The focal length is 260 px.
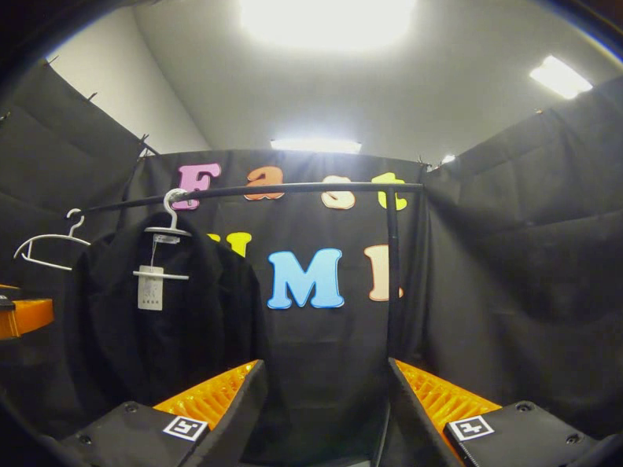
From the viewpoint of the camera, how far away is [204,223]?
1197 mm

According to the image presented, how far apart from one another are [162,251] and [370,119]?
100.93 inches

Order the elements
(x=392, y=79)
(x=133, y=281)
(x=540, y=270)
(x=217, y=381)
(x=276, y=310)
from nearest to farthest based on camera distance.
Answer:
(x=217, y=381) → (x=133, y=281) → (x=540, y=270) → (x=276, y=310) → (x=392, y=79)

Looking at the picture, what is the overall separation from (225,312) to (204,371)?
163 millimetres

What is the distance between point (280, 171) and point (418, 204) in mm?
778

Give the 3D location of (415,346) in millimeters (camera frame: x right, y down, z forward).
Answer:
(484, 590, 997)

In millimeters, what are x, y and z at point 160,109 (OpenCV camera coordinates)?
(-1367, -1305, 1729)

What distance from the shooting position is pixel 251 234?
1.195 metres

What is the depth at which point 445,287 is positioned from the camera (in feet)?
3.181

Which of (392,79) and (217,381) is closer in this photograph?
(217,381)

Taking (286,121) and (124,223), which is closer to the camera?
(124,223)

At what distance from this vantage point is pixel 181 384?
406mm

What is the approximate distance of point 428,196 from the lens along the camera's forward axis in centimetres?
127.1

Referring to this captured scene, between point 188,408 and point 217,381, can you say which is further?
point 217,381

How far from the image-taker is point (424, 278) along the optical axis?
1.101 metres

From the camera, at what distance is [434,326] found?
93.9 centimetres

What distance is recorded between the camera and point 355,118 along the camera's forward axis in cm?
238.7

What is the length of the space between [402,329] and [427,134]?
246.9cm

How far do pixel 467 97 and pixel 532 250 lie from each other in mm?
2129

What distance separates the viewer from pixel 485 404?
0.071 meters

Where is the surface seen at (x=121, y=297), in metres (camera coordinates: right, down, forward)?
(-0.330, 0.113, 0.332)

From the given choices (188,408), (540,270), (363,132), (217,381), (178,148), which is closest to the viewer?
(188,408)

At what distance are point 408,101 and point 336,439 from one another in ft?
9.824
